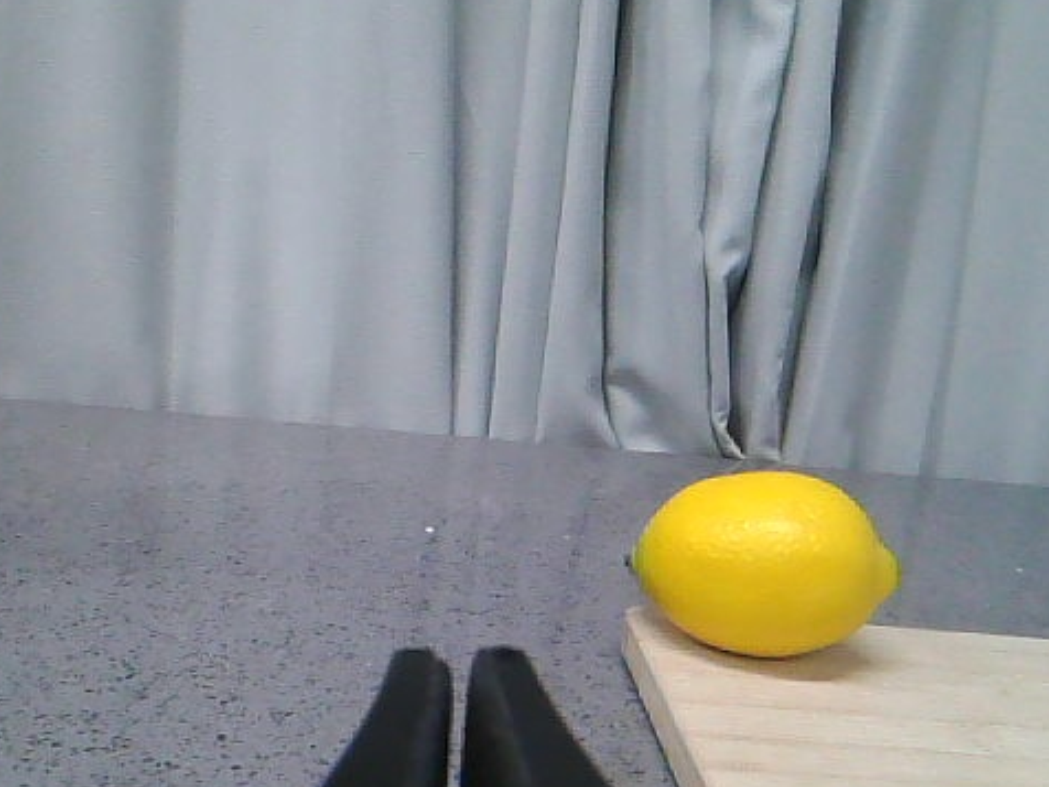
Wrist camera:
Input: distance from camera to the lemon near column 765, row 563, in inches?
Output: From where the picture was taken, the lemon near column 765, row 563 is about 15 inches away.
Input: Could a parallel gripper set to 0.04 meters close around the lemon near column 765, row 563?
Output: No.
